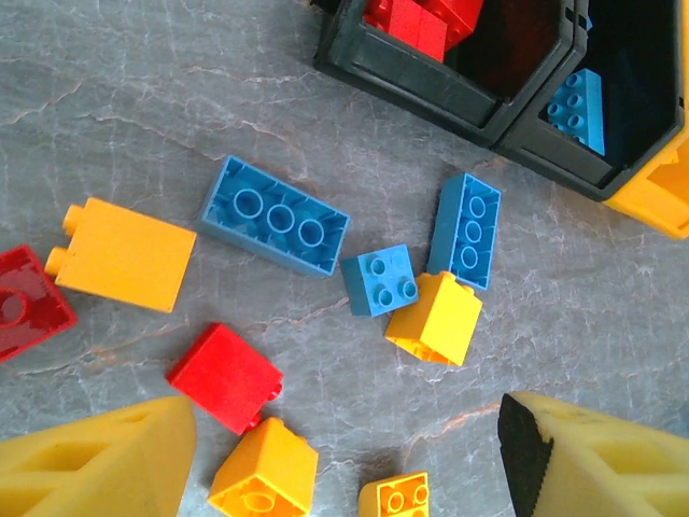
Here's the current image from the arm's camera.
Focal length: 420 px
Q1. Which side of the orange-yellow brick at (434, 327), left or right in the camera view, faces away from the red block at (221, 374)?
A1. right

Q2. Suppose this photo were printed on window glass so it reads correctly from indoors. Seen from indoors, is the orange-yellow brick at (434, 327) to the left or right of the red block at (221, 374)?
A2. right

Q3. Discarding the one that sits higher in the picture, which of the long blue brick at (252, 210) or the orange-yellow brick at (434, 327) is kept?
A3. the orange-yellow brick

